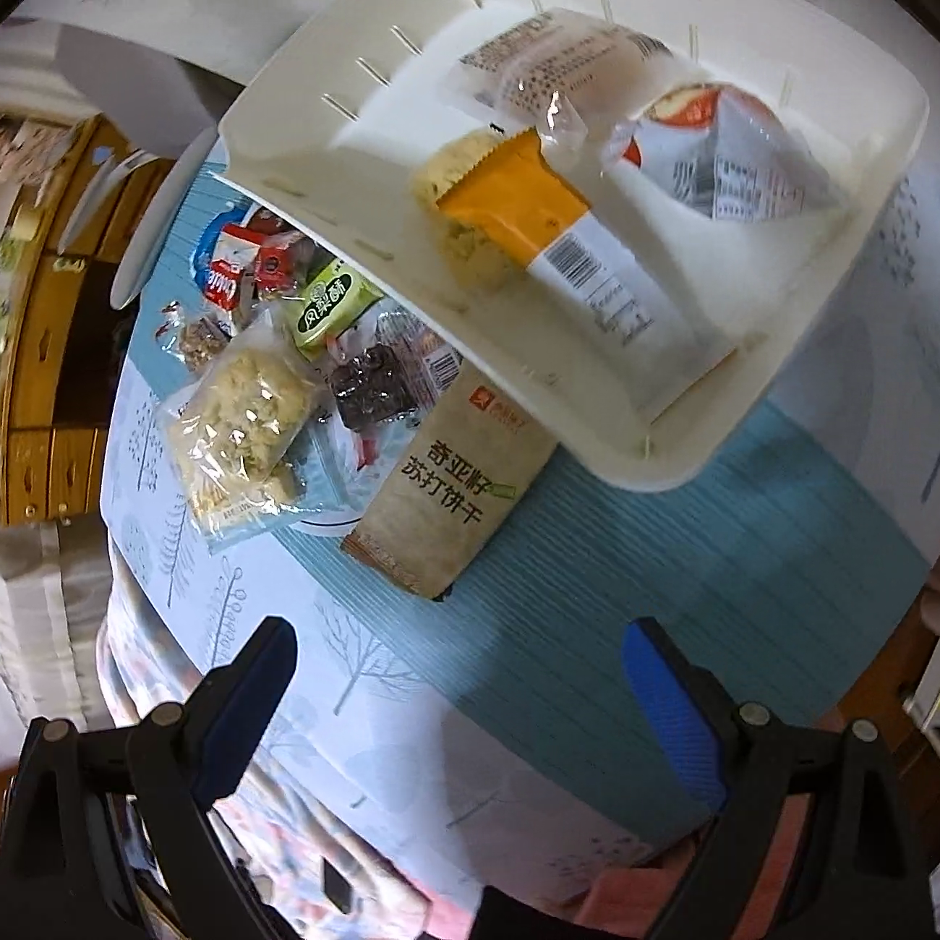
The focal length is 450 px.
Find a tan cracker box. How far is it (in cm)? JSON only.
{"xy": [450, 476], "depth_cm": 20.9}
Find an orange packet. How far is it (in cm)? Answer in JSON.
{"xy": [516, 202], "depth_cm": 14.4}
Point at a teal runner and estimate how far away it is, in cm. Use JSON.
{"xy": [710, 535], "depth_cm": 17.8}
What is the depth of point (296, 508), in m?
0.272
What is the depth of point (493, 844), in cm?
24.4
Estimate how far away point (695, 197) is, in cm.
13.7
